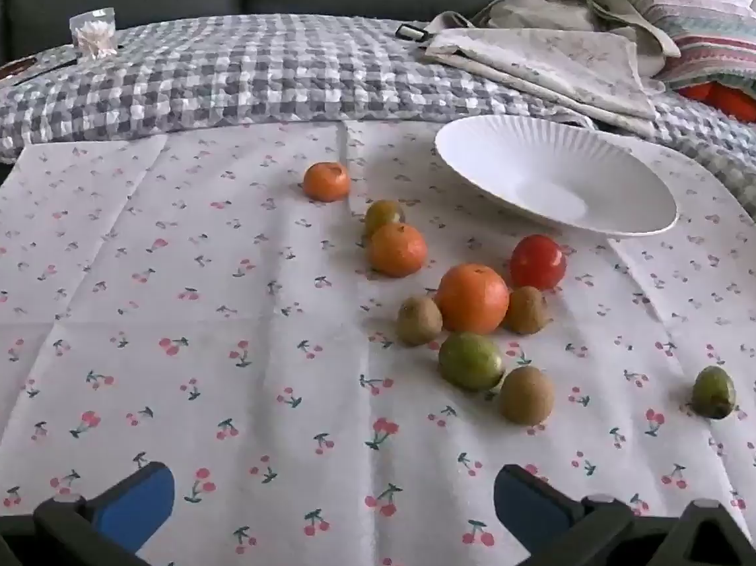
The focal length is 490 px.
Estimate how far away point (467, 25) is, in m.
0.690
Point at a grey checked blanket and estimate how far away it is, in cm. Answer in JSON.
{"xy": [214, 71], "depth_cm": 48.9}
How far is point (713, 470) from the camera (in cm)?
20.7
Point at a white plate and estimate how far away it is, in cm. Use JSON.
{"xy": [562, 175], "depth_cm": 41.2}
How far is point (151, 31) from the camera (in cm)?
73.7
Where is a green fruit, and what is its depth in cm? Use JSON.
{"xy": [471, 359], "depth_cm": 24.0}
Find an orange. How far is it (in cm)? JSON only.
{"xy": [471, 294], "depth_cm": 26.4}
